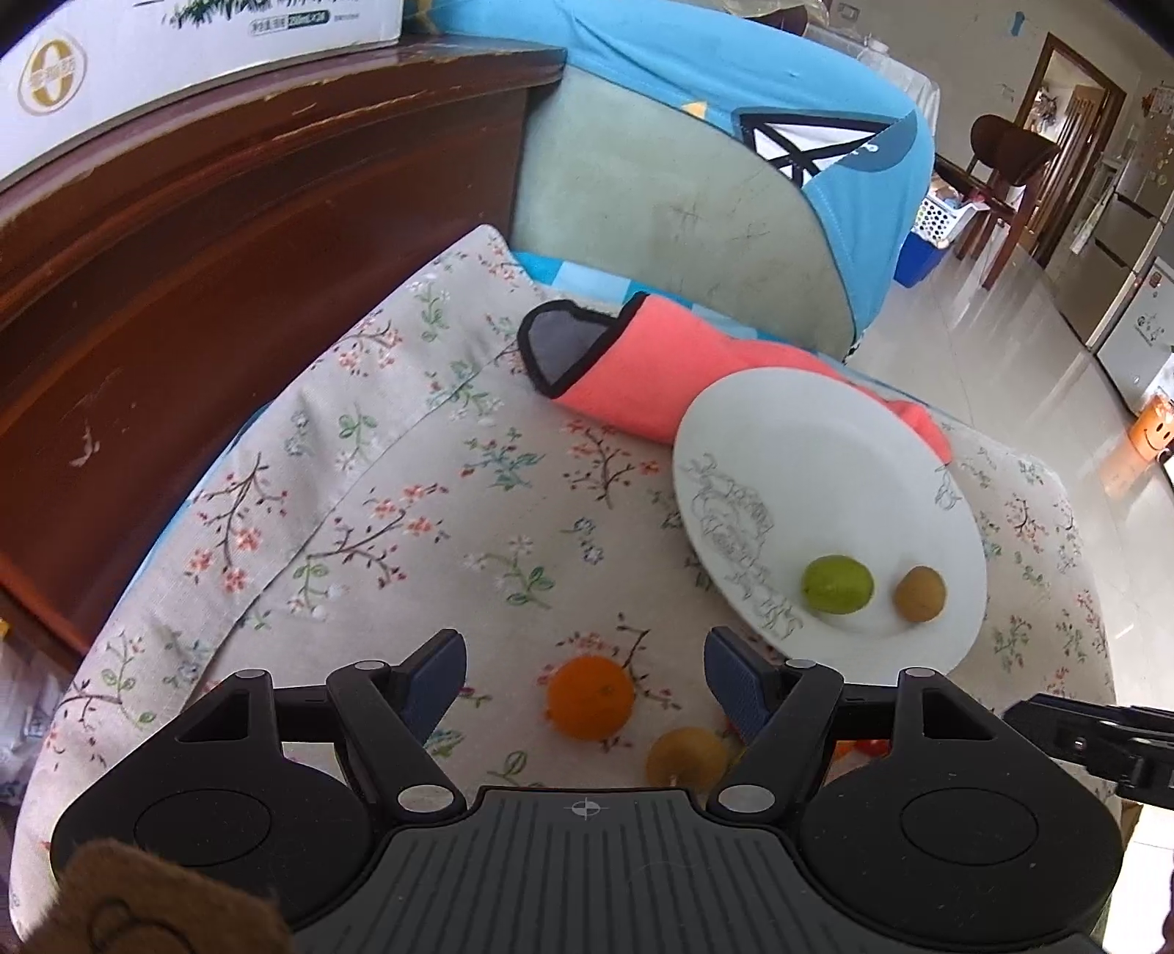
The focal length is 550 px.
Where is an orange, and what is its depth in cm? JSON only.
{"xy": [588, 693], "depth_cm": 18.2}
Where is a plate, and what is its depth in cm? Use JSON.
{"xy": [792, 468], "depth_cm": 29.0}
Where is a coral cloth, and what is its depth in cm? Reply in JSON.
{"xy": [633, 372], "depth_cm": 29.0}
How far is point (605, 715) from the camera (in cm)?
18.1
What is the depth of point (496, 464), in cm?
26.8
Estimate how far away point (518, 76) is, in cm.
27.2
